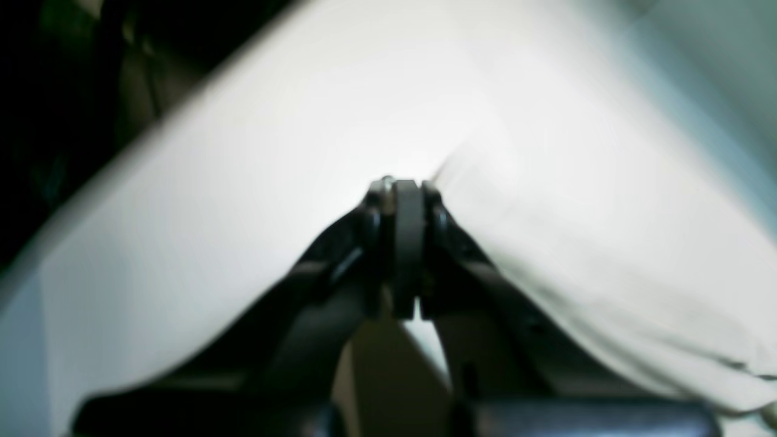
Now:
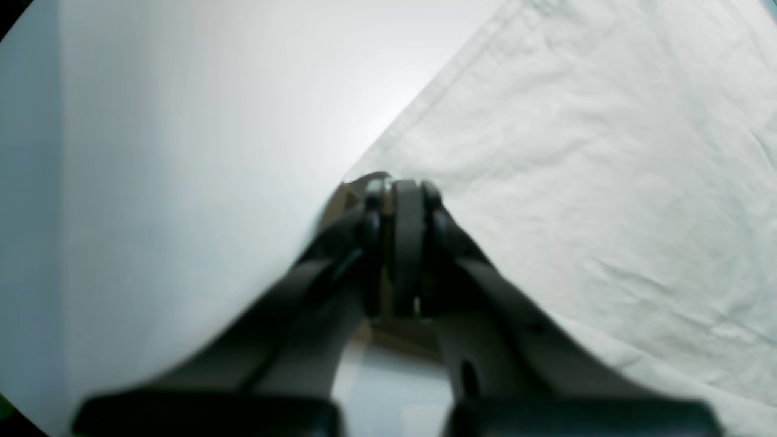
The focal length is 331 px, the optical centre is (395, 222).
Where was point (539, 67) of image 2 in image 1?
hidden
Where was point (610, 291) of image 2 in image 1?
out of view
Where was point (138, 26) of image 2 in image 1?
[114, 291]
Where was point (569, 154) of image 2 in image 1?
hidden
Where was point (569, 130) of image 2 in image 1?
hidden
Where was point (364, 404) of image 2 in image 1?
out of view
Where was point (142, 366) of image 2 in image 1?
out of view
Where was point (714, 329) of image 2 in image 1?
out of view
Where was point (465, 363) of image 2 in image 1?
on the gripper
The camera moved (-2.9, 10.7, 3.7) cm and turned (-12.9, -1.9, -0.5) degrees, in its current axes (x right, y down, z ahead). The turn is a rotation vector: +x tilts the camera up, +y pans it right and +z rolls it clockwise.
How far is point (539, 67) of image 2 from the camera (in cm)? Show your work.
In image 1: hidden, so can't triangulate
Depth by eye ~ 24.5 cm
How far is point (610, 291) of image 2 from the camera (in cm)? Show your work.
In image 1: out of view, so can't triangulate
Depth by eye ~ 22.9 cm
